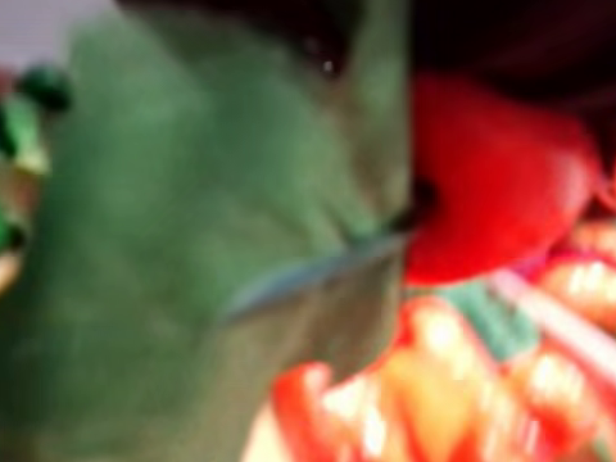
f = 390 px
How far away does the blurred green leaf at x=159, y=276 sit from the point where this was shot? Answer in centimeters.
About 7.5 cm.
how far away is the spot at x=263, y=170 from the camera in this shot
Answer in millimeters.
I'd say 75 mm.
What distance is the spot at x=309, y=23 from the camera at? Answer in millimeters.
I'd say 82 mm.
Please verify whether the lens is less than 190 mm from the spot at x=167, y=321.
Yes
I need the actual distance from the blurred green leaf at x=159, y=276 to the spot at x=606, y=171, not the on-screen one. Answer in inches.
Just about 4.4 in.
